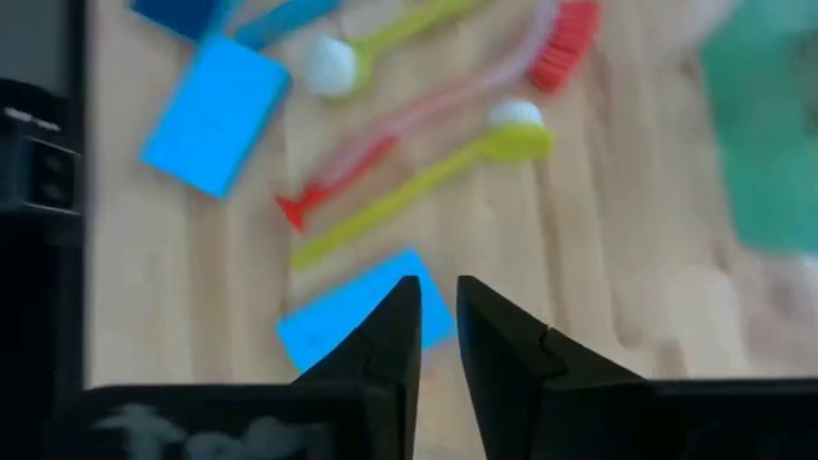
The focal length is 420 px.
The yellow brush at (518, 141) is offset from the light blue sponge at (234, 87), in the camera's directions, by 19.4cm right, 4.1cm down and 1.5cm back.
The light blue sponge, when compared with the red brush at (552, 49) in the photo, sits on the left.
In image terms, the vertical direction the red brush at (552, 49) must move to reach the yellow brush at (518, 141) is down.
